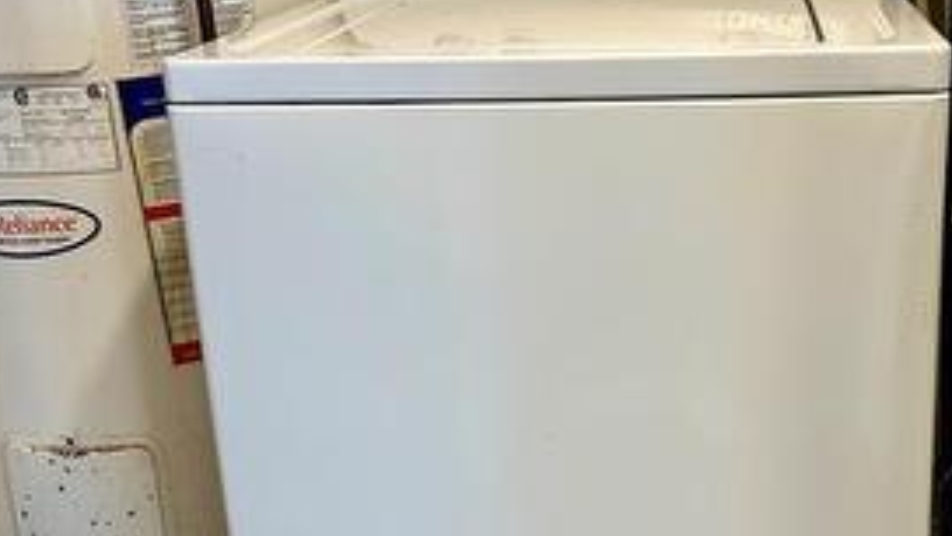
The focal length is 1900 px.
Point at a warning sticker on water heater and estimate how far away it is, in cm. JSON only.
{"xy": [162, 211], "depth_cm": 206.9}
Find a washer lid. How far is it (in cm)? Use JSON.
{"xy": [575, 43], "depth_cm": 173.6}
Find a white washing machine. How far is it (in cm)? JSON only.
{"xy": [579, 369], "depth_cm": 176.1}
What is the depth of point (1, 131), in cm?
203.8
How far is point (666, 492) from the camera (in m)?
1.789
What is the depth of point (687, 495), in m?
1.789
